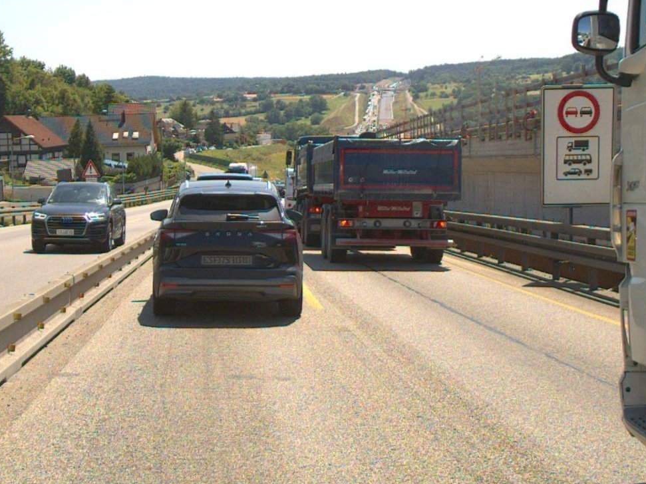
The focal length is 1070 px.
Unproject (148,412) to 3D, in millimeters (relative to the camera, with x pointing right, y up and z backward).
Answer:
(-1199, -1111, -7339)

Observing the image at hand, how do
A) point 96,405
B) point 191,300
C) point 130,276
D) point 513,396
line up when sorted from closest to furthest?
point 96,405 < point 513,396 < point 191,300 < point 130,276

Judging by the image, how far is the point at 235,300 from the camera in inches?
484

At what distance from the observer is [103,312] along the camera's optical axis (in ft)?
43.7

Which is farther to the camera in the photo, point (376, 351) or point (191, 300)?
point (191, 300)

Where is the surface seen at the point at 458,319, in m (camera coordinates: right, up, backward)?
(1.58, -0.87, -12.88)

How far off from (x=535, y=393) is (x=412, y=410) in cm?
124

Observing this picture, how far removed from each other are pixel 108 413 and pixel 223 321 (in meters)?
5.16

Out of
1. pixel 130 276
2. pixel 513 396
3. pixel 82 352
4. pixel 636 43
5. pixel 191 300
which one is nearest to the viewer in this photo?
pixel 636 43

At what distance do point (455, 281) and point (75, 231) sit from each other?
11.1 m

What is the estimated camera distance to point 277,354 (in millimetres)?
10180

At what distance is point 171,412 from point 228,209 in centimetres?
509

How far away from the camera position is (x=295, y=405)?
7.64 meters

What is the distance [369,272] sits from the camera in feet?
64.8

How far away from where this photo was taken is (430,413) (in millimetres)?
7457

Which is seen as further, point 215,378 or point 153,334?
point 153,334

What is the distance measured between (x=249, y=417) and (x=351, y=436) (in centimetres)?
73

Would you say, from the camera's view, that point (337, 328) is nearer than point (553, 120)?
Yes

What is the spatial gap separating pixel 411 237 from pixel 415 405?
1515cm

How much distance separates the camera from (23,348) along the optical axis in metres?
9.34

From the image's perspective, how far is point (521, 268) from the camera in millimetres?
20833

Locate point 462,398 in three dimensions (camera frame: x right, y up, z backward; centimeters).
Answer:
(101, -109, -806)

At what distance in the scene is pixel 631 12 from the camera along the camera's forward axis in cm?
503
